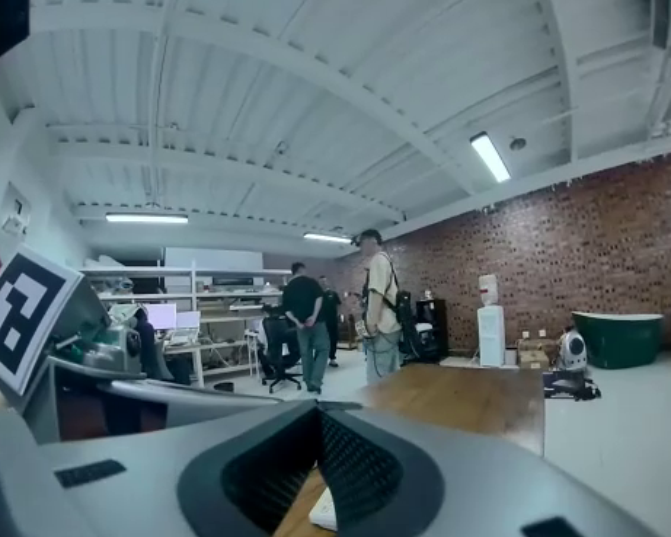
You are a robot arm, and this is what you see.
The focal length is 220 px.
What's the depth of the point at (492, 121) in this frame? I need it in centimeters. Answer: I'd estimate 189.0 centimeters.
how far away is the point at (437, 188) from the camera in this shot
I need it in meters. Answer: That's 3.317 meters.
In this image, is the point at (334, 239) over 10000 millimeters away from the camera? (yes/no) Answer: no
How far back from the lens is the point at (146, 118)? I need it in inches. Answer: About 53.9 inches.
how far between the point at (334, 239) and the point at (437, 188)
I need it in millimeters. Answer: Around 2005 millimeters.
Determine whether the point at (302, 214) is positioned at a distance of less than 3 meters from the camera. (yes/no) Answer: no
